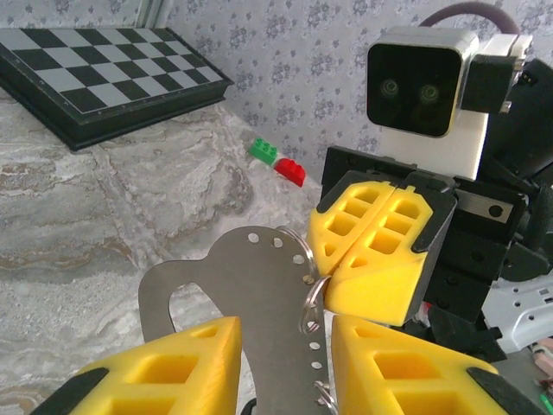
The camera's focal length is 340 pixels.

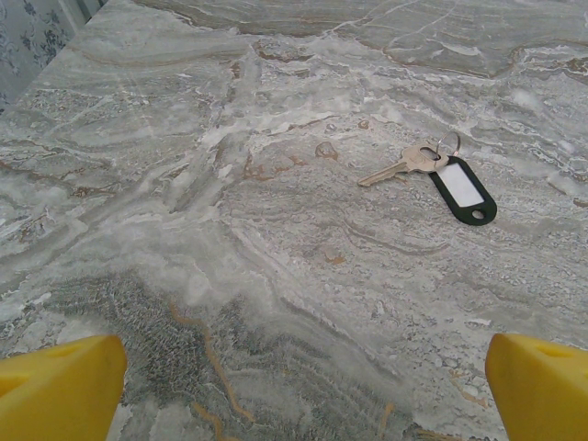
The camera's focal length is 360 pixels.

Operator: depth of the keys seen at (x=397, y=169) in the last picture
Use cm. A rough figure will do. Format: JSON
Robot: {"estimate_cm": 21}
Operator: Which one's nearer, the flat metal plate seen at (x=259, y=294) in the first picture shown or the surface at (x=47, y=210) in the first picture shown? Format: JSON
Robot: {"estimate": "flat metal plate seen at (x=259, y=294) in the first picture shown"}
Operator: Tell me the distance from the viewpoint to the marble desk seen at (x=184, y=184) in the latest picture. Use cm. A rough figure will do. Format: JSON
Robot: {"estimate_cm": 21}
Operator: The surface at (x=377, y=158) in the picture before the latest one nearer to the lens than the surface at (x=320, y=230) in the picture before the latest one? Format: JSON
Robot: {"estimate": false}
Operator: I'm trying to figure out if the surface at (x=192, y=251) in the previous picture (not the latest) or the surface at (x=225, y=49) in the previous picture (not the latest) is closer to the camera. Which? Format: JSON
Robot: {"estimate": "surface at (x=192, y=251) in the previous picture (not the latest)"}
